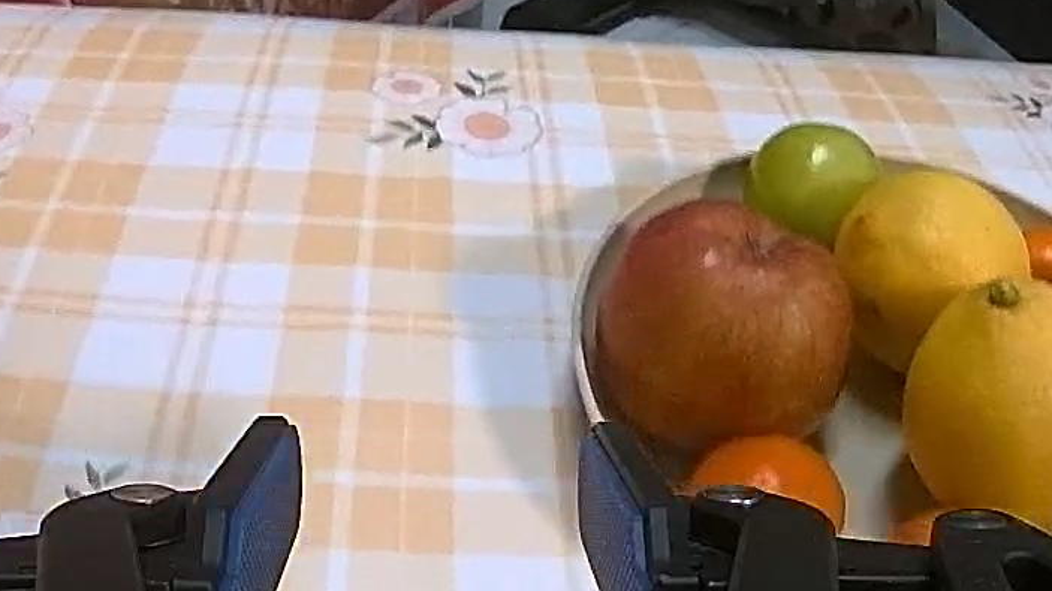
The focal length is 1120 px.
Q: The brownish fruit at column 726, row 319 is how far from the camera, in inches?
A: Approximately 9.8 inches.
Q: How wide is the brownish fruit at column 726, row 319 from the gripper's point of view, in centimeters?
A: Approximately 6.2 centimeters.
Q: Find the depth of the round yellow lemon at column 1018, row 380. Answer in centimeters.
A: Approximately 22.3 centimeters.
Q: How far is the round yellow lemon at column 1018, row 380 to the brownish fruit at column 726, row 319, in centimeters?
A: Approximately 7.0 centimeters.
